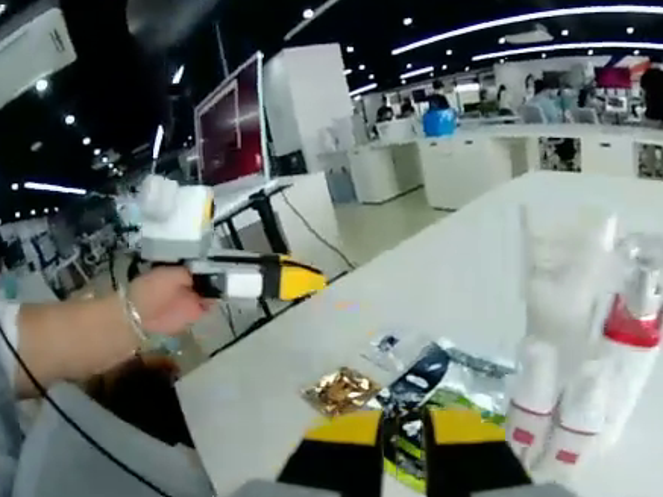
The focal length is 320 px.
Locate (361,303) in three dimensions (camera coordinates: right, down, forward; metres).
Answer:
(0.044, 0.082, 0.465)

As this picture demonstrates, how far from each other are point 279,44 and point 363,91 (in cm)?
180.9

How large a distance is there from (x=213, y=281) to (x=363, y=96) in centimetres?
578.0

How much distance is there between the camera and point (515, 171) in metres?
2.611

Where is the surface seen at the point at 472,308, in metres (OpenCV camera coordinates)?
(0.177, 0.076, 0.368)

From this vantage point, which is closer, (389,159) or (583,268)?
(583,268)

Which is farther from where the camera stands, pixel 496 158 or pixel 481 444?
pixel 496 158

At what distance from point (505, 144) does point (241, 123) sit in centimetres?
265.2

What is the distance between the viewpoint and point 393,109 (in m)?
5.164

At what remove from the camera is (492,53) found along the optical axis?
4.383m

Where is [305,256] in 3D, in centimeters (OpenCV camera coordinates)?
(-17.7, 5.5, 217.4)

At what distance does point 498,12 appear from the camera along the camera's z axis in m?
3.425

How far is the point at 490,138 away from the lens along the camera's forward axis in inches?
91.25

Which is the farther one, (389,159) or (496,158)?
(389,159)

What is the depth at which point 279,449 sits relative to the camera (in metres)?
0.259

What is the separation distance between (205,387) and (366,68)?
6.083 m

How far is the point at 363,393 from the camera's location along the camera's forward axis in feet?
0.973

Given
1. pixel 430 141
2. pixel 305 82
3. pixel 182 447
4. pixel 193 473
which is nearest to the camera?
pixel 193 473

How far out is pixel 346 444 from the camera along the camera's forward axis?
0.074 meters

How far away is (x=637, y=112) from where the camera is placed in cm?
224.8

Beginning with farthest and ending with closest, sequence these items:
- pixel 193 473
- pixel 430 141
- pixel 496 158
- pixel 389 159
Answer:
pixel 389 159
pixel 430 141
pixel 496 158
pixel 193 473

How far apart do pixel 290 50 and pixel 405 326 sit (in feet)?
15.440

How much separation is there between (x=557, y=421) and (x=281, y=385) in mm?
297
